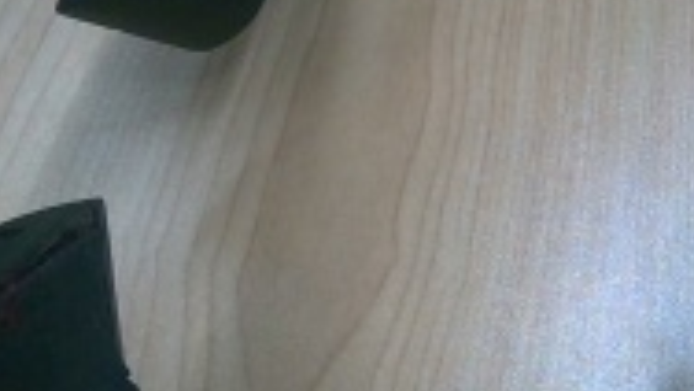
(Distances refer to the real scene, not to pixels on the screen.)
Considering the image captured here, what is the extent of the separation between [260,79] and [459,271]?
48 mm

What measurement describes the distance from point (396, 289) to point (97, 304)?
0.048 metres

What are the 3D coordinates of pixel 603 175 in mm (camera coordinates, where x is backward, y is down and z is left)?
(-129, -3, -42)

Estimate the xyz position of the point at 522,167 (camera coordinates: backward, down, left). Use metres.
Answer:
(-0.129, -0.005, -0.029)

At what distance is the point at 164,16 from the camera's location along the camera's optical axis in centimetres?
10.3

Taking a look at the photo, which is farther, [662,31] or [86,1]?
[662,31]

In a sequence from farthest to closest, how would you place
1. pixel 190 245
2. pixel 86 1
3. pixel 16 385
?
pixel 190 245
pixel 86 1
pixel 16 385

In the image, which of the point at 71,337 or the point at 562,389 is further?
the point at 562,389

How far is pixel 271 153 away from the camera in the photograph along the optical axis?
0.431 feet

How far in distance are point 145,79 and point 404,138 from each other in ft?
0.148

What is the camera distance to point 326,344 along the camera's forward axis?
0.116m

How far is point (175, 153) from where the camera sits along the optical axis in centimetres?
13.2

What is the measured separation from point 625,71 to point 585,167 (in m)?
0.022

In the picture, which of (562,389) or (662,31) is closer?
(562,389)

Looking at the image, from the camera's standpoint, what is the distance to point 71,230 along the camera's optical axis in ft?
0.265

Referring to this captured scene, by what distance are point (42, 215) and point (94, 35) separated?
6.8cm

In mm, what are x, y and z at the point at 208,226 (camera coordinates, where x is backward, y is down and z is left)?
(-126, 5, 21)

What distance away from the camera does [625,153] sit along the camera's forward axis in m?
0.130

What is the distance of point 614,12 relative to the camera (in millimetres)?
144

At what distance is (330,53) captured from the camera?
0.462 ft

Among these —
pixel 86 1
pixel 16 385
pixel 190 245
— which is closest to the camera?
pixel 16 385

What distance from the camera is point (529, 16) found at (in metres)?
0.144
